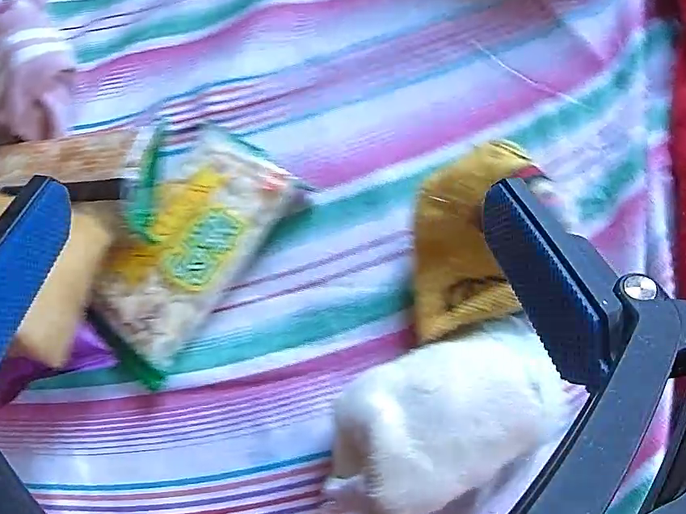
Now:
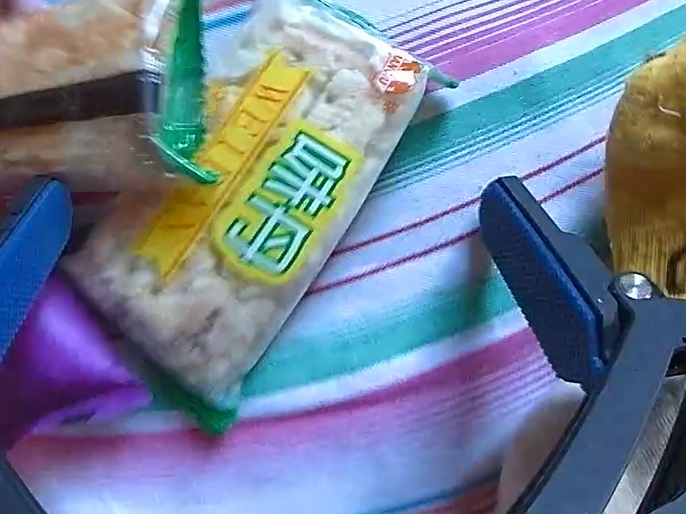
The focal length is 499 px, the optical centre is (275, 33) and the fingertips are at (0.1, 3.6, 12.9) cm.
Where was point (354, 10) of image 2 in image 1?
[259, 147]
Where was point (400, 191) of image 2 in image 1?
[279, 252]
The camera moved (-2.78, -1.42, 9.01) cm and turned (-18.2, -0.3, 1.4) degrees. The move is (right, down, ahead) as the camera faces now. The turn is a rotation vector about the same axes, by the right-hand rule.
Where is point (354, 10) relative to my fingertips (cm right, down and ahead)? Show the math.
In image 1: (259, 147)
Lens distortion: small
With the camera's turn undone = (259, 147) rotated by (18.2, 0.3, -1.4) degrees = (263, -13)
Disparity in x = 263 − 354 = -91 px
Pixels from centre = 263 − 275 = -12 px
Depth = (focal length × move right − pixels from centre × move ahead) / disparity = (499 × (-2.78) − (-12) × 9.01) / (-91) = (-1387.22 − (-108.12)) / (-91) = -1279.1 / (-91) = 14.1 cm
Right of the camera = (x − centre x) × depth / focal length = (354 − 275) × 14.1 / 499 = 2.2 cm
Down from the camera = (y − centre y) × depth / focal length = (10 − 33) × 14.1 / 499 = -0.6 cm
Offset = (right, down, depth) − fingertips = (2.2, -0.6, 14.1) − (0.1, 3.6, 12.9) = (2.1, -4.2, 1.2) cm
Between the fingers? no
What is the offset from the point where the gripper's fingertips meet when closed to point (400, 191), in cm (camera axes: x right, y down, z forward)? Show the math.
In image 1: (279, 252)
Lens distortion: noticeable, but triangulation still works here
With the camera's turn undone = (279, 252) rotated by (18.2, 0.3, -1.4) degrees = (284, 81)
Disparity in x = 284 − 400 = -116 px
Pixels from centre = 284 − 275 = 9 px
Depth = (focal length × move right − pixels from centre × move ahead) / disparity = (499 × (-2.78) − 9 × 9.01) / (-116) = (-1387.22 − 81.09) / (-116) = -1468.31 / (-116) = 12.7 cm
Right of the camera ≈ 3.4 cm
Down from the camera ≈ 4.3 cm
Offset = (right, down, depth) − fingertips = (3.4, 4.3, 12.7) − (0.1, 3.6, 12.9) = (3.3, 0.7, -0.2) cm
Between the fingers? maybe
